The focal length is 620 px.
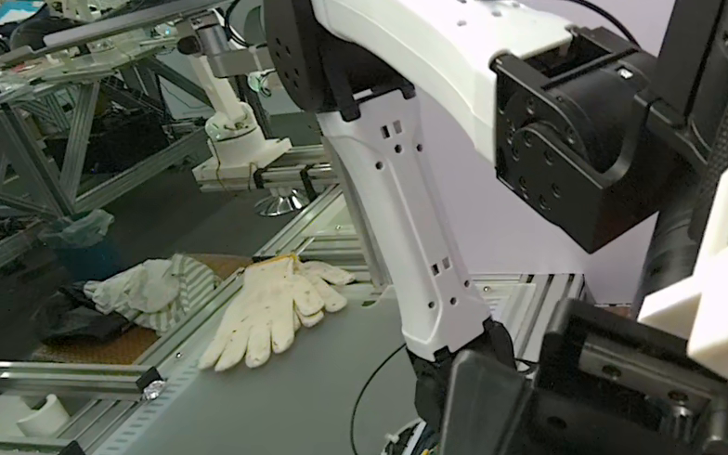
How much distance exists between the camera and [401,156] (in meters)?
0.471

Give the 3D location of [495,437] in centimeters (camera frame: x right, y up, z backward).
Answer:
(3.5, -5.1, -15.8)

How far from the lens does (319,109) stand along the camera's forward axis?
453 millimetres

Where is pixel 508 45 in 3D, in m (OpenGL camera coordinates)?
(0.067, 0.077, -0.281)

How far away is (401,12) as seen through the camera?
33.6cm

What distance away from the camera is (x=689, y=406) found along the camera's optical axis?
156 millimetres

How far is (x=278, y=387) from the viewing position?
2.825 feet

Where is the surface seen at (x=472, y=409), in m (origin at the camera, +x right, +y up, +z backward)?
(0.029, -0.045, -0.164)

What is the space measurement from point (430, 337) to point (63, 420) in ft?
2.009

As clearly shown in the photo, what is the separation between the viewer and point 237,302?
108.0 cm

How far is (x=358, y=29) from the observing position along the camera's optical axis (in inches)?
14.85

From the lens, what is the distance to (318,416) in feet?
2.556

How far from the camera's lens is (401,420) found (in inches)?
28.12
